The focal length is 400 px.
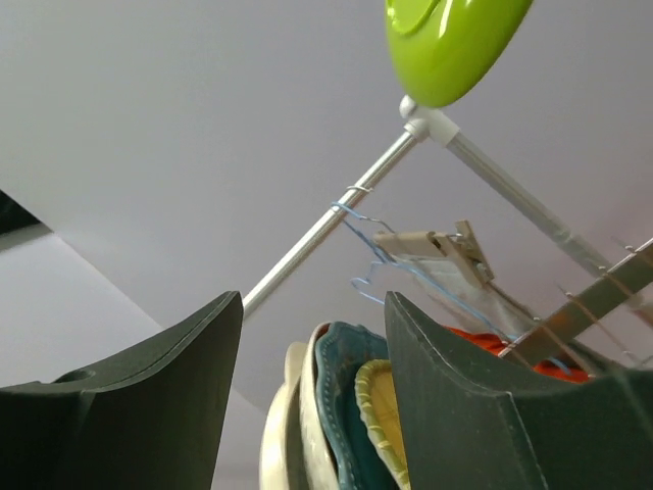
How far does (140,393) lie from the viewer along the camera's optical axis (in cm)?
7.1

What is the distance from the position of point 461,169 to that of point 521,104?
0.395ft

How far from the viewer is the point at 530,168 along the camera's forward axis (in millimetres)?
592

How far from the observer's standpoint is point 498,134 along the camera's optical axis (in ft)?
1.921

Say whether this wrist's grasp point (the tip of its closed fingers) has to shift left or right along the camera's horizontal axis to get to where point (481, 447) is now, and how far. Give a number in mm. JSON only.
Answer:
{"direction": "right", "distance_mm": 29}

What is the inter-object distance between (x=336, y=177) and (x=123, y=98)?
39.1cm

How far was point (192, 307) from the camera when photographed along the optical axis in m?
0.813

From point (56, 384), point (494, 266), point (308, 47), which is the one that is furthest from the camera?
point (494, 266)

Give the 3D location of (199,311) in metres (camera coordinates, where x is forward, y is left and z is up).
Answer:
(0.122, 0.040, -0.019)

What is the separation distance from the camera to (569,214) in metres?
0.602

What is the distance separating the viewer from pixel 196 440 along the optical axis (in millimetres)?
99

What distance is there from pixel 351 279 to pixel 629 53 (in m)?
0.510

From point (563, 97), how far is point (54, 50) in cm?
81.5

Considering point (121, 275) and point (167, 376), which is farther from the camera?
point (121, 275)

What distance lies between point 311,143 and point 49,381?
1.819 feet

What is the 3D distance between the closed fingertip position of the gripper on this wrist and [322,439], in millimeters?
68

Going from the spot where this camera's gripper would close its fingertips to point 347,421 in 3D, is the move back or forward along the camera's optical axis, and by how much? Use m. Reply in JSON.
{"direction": "forward", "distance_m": 0.047}

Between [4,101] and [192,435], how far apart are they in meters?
0.908

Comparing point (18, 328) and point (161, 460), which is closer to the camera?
point (161, 460)

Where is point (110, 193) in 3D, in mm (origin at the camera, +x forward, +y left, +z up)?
(755, 416, 108)

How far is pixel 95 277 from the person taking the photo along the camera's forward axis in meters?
0.809

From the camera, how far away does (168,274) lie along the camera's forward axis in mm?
795

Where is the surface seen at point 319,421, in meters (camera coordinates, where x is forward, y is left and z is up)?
(0.179, 0.004, -0.077)

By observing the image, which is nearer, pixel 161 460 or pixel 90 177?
pixel 161 460

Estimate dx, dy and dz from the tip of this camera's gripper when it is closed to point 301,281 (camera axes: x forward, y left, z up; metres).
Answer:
(0.591, 0.045, -0.039)

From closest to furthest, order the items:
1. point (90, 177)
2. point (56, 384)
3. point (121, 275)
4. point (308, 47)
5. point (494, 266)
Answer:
point (56, 384) → point (308, 47) → point (494, 266) → point (90, 177) → point (121, 275)

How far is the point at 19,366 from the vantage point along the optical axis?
0.599 metres
